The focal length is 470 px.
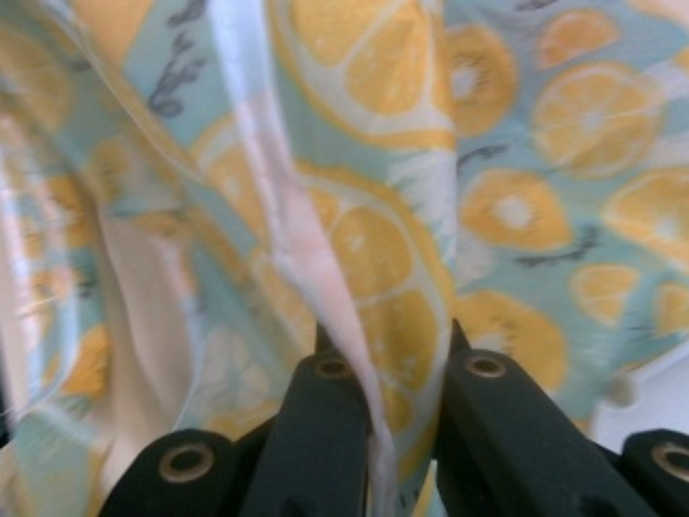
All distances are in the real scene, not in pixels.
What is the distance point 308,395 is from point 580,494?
0.112 feet

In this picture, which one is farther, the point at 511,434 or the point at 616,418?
the point at 616,418

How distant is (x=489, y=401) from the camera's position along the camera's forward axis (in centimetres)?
6.5

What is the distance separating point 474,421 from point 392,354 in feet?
0.07

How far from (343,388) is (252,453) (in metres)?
0.01

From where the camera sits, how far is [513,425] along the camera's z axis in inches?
2.36

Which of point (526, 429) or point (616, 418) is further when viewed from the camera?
point (616, 418)

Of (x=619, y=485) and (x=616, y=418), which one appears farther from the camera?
(x=616, y=418)

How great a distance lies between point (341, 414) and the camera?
6.1cm

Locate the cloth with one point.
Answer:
(356, 235)

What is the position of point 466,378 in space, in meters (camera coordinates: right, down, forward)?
(0.018, 0.018, 0.070)

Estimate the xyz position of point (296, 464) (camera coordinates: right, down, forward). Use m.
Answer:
(-0.005, 0.023, 0.052)

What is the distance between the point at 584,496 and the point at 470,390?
0.02 metres

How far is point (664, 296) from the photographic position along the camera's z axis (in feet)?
0.67

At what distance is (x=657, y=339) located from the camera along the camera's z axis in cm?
20.6

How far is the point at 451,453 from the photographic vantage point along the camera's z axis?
0.235ft

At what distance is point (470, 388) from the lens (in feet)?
0.22

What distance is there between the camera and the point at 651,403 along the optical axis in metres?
0.20
